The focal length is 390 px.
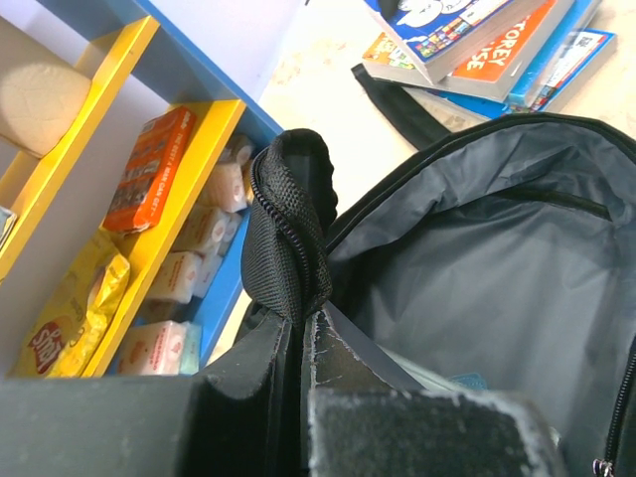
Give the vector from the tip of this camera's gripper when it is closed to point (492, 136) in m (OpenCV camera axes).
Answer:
(0.138, -0.106, 0.149)

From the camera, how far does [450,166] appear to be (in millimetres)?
315

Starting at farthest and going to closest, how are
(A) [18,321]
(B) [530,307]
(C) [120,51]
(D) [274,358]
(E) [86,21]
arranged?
(A) [18,321] > (E) [86,21] > (C) [120,51] > (B) [530,307] > (D) [274,358]

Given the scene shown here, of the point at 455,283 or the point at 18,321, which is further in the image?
the point at 18,321

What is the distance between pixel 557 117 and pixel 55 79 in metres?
0.46

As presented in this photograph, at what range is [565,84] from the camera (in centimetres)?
38.3

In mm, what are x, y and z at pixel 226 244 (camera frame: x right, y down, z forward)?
(-148, 5, 584)

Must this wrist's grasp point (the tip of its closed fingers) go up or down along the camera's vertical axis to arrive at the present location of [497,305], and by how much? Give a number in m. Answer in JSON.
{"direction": "down", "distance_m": 0.031}

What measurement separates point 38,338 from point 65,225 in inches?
7.40

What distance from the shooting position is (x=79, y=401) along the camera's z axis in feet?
0.10

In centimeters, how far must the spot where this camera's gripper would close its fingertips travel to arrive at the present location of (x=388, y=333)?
25.0

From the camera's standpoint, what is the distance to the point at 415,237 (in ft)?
1.26

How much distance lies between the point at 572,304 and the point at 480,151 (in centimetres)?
14.1

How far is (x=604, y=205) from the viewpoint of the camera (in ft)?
0.98

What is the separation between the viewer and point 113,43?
443 millimetres

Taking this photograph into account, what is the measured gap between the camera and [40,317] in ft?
1.72

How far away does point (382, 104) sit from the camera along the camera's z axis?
0.53 meters

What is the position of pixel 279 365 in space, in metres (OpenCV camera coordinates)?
(-0.010, 0.027, 0.083)

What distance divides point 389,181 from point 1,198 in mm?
436

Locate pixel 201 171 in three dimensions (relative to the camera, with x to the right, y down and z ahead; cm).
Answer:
(-15.2, -8.7, 47.7)

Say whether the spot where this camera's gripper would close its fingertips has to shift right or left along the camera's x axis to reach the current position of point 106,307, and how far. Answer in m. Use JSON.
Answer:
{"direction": "left", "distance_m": 0.242}

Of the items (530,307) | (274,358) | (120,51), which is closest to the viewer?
(274,358)

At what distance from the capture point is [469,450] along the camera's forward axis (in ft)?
0.10

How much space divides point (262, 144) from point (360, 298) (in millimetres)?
325

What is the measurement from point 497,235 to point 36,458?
1.216ft

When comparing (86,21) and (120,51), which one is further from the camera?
(86,21)

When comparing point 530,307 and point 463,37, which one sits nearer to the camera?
point 530,307
